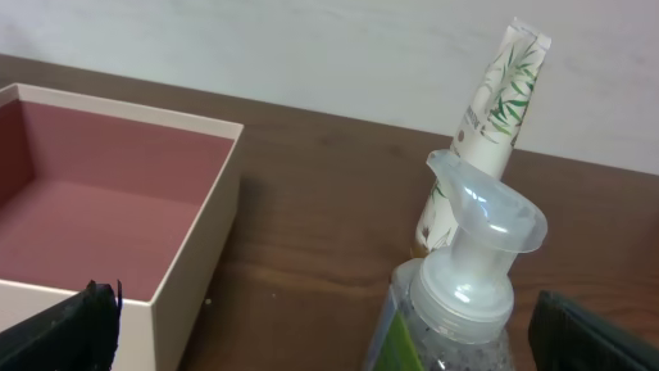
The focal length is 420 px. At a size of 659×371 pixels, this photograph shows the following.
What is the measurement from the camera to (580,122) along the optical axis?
1.985ft

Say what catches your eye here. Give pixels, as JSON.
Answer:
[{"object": "clear pump bottle", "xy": [462, 293]}]

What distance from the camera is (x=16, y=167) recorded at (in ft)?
1.133

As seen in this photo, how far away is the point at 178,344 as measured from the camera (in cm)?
23.9

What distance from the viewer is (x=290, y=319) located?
29.9cm

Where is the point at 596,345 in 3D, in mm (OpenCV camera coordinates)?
(47, 28, 75)

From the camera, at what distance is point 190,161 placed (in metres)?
0.356

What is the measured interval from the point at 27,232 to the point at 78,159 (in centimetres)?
7.6

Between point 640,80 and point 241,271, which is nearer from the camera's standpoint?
point 241,271

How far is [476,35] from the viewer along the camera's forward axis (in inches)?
21.47

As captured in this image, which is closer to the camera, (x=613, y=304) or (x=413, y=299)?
(x=413, y=299)

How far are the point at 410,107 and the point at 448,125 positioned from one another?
0.064 metres

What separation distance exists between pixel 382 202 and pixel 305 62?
0.247m

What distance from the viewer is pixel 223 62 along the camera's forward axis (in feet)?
1.902

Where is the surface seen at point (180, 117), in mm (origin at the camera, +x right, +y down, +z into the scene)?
(-122, -56, 335)

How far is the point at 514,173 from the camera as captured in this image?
55.5 centimetres

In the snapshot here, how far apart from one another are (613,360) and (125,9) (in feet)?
2.080

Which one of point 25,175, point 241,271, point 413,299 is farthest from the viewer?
point 25,175
